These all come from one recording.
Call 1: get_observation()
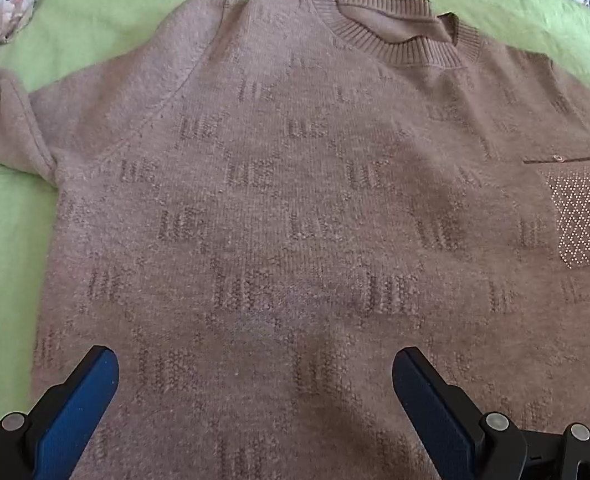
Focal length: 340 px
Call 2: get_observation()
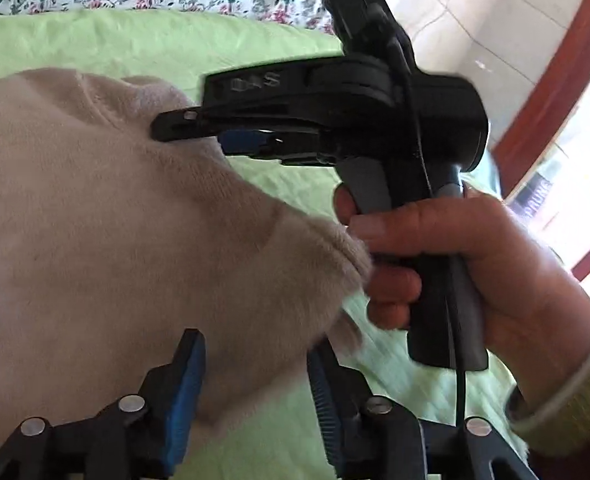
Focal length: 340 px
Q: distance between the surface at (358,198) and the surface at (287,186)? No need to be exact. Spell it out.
fourteen centimetres
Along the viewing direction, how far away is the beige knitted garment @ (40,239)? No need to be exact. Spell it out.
thirteen centimetres
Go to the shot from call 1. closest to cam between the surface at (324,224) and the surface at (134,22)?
the surface at (324,224)
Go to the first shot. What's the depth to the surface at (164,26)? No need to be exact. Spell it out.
twenty-two centimetres
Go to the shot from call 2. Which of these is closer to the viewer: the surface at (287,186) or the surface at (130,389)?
the surface at (130,389)
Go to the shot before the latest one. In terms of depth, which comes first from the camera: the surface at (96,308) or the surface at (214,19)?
the surface at (96,308)
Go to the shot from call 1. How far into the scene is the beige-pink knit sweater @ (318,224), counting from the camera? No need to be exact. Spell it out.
seventeen centimetres
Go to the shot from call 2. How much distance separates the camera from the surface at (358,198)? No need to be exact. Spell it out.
sixteen centimetres
